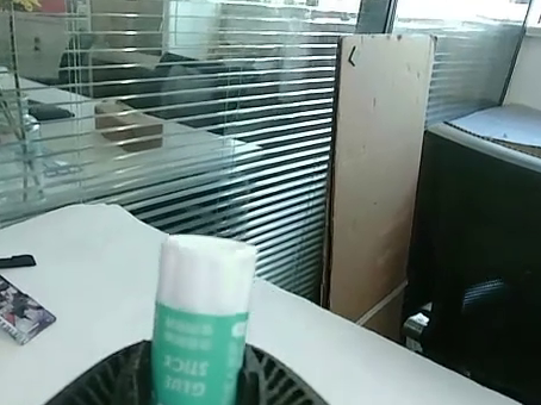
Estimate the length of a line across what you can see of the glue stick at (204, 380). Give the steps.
Real size ≈ 2.0 cm
Edges: (152, 375), (236, 384)
Size in the image = √((236 − 152)² + (384 − 375)²) = 84 px
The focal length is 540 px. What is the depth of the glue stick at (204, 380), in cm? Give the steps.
Distance = focal length × real size / size in the image = 540 × 2.0 / 84 = 12.9 cm
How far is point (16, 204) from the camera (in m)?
0.734
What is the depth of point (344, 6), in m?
1.082
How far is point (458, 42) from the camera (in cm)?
139.9
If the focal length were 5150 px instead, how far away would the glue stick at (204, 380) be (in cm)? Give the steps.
Distance = focal length × real size / size in the image = 5150 × 2.0 / 84 = 122.6 cm
